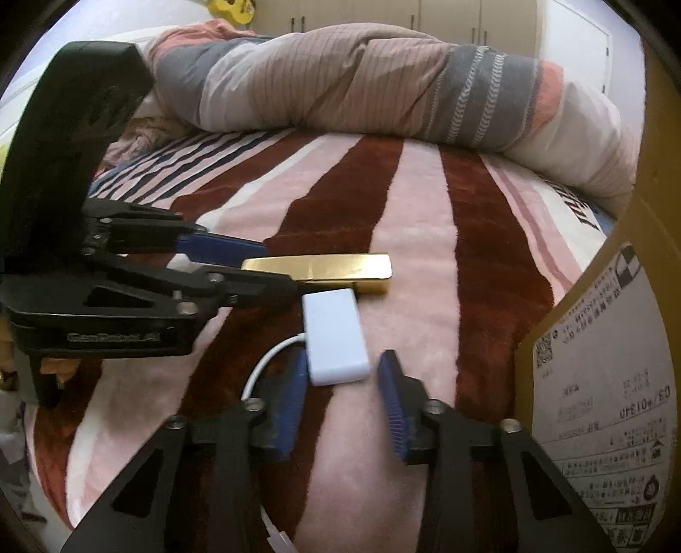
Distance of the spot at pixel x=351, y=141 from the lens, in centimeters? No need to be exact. The depth is 38 centimeters.
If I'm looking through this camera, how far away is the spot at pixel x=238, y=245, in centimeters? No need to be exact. 15 centimeters, roughly.
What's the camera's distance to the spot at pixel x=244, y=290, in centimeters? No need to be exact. Approximately 12 centimeters.
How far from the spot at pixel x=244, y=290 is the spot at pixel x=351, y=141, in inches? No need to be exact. Estimated: 14 inches.
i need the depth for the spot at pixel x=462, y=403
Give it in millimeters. 105 millimeters.
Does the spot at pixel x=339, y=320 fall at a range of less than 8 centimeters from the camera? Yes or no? no
